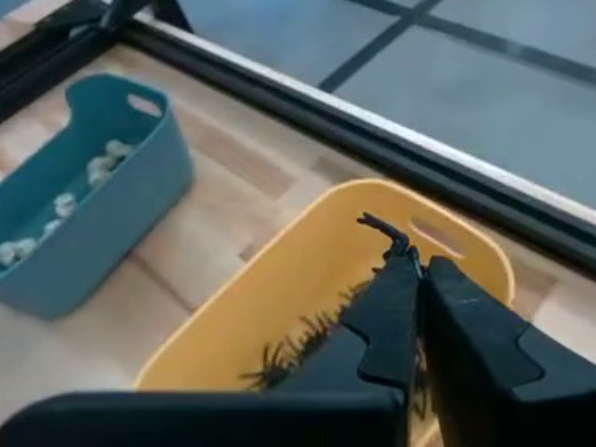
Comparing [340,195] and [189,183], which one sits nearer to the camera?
[340,195]

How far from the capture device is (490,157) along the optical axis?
1335 millimetres

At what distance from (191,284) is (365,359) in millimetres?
267

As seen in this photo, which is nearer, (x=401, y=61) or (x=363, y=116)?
(x=363, y=116)

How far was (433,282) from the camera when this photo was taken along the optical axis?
0.294 feet

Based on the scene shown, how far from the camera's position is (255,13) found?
2108mm

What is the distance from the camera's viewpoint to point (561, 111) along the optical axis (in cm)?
136.1

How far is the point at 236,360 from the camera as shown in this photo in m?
0.26

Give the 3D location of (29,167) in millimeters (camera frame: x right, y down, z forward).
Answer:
(-180, -39, 380)

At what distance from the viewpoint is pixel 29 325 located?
341 mm

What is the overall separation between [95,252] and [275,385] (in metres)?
0.14

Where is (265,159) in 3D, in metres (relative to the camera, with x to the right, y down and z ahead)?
(-0.021, -0.045, 0.370)

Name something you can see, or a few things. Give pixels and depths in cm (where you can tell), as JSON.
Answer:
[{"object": "orange tray", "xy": [290, 316], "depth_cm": 27.3}, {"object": "black spider", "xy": [385, 232]}]

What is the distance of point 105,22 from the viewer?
499 millimetres

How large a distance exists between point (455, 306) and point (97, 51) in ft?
1.68

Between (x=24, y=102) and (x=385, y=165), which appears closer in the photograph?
(x=385, y=165)

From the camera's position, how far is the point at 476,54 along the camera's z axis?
1.60 meters

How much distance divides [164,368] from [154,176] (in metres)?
0.15
